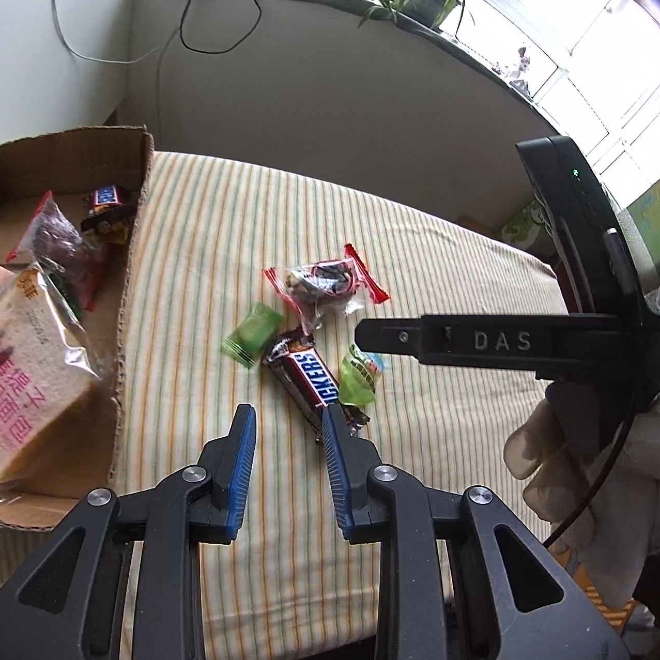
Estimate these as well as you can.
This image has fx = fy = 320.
**How much is the width of the green packet at pixel 253,334?
[1] 1 centimetre [2] 2 centimetres**
2

**In the actual world, the cardboard box at pixel 43,162 is how far from the bagged bread slice at pixel 35,385?
[1] 19 centimetres [2] 9 centimetres**
1

**If I'm looking through this camera, how far away is the green packet at pixel 253,334?
[1] 2 centimetres [2] 5 centimetres [3] 21 centimetres [4] 10 centimetres**
3

**Between the bagged bread slice at pixel 35,385 and the cardboard box at pixel 43,162, which is at greater depth?
[1] the cardboard box [2] the bagged bread slice**
1

